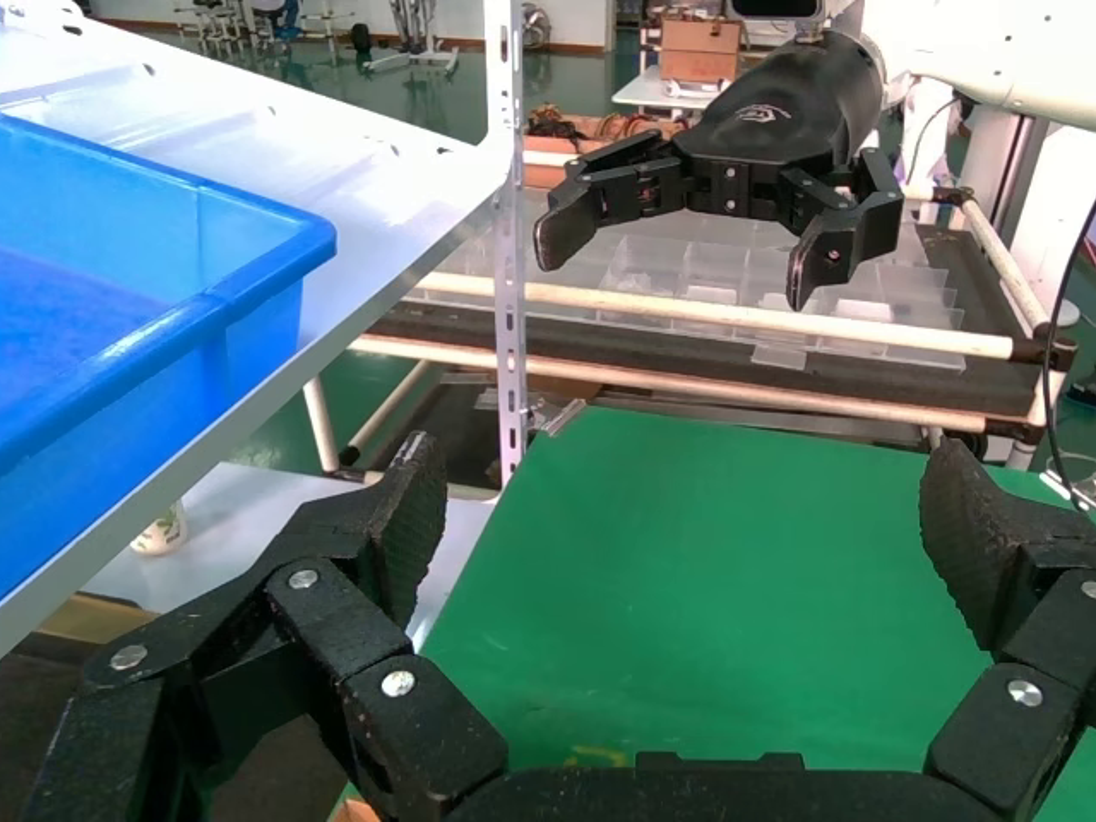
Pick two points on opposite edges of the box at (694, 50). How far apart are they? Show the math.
Real size: about 34.1 cm
Edges: (662, 49), (739, 52)
Size in the image = sqrt((739 - 662)^2 + (52 - 49)^2) = 77 px
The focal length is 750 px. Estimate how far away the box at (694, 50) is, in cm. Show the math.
Distance from the camera = focal length * real size / size in the image = 750 * 34.1 / 77 = 332.1 cm
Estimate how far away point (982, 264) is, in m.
1.206
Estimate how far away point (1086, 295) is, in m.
3.230
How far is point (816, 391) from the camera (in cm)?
98.1
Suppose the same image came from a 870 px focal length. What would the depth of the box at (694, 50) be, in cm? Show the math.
Distance from the camera = focal length * real size / size in the image = 870 * 34.1 / 77 = 385.3 cm
